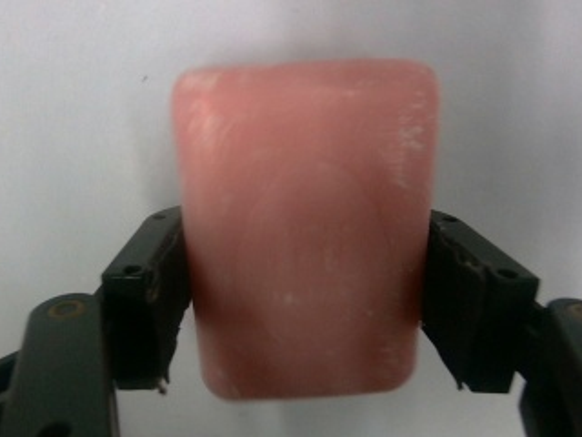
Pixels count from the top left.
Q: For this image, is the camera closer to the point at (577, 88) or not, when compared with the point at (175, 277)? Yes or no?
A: no
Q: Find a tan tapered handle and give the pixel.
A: not in this picture
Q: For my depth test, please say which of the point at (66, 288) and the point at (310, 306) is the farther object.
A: point at (66, 288)
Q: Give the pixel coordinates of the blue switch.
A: not found
